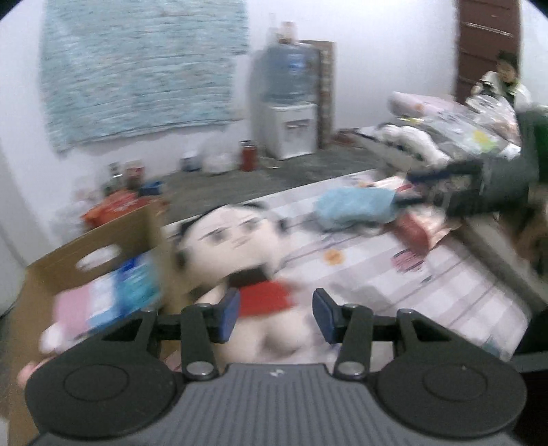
Query: Tell me: the plush doll @ (236, 237) or pixel (391, 35), which is nearer the camera?
Result: Closer: the plush doll @ (236, 237)
Query: I'd like the distance from the camera to pixel (393, 299).
Result: Its depth is about 32 cm.
Query: How long would a straight line from the striped bed sheet @ (445, 292) to the plush doll @ (236, 237) be?
Result: Approximately 32 cm.
Query: From this vantage point, how far off is the striped bed sheet @ (445, 292)?
Result: 32 cm or so.
Query: farther from camera: pixel (459, 269) or pixel (417, 53)?
Result: pixel (417, 53)
Query: What's the camera's distance to pixel (203, 347)?
Result: Close to 7 cm.
Query: depth of pixel (399, 247)
Result: Estimated at 39 cm.
